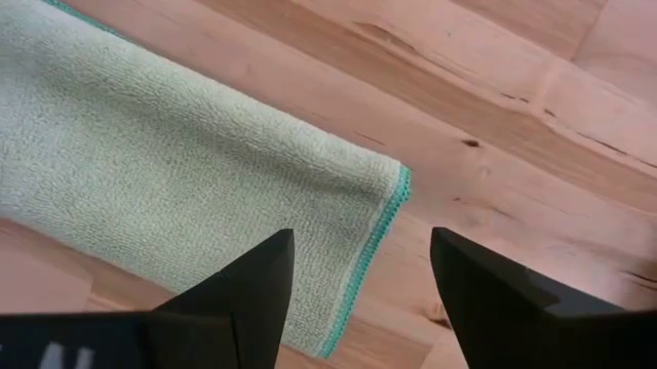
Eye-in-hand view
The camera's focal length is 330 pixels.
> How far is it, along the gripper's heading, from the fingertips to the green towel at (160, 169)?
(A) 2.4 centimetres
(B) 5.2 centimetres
(B)
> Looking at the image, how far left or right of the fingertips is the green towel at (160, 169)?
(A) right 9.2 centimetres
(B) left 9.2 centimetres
(B)
